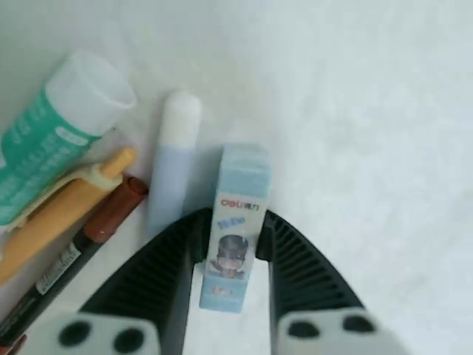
**Please estimate the real-world length of the eraser, taking its longest visible dimension.
1) 0.015 m
2) 0.031 m
3) 0.066 m**
3) 0.066 m

**How wide do my fingers need to spread to hold the eraser?
1) 0.038 m
2) 0.017 m**
2) 0.017 m

